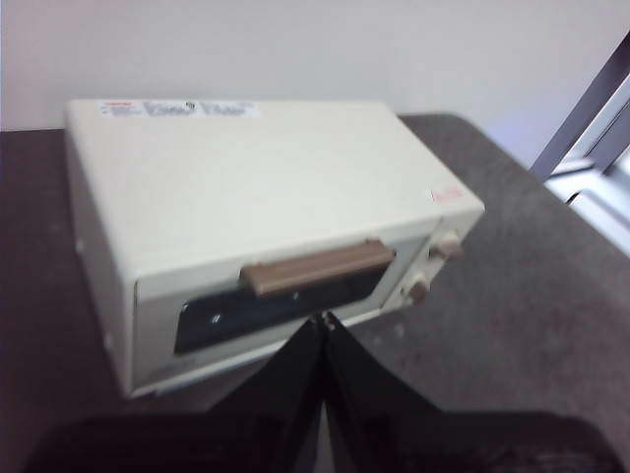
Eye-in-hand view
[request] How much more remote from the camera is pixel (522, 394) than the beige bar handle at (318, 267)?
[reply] approximately 22.2 centimetres
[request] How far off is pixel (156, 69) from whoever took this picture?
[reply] approximately 69.3 centimetres
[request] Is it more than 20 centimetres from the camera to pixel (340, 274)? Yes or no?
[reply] yes
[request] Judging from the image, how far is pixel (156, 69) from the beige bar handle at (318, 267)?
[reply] approximately 50.7 centimetres
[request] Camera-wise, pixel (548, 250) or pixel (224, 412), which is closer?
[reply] pixel (224, 412)
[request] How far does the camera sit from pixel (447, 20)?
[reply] approximately 94.7 centimetres
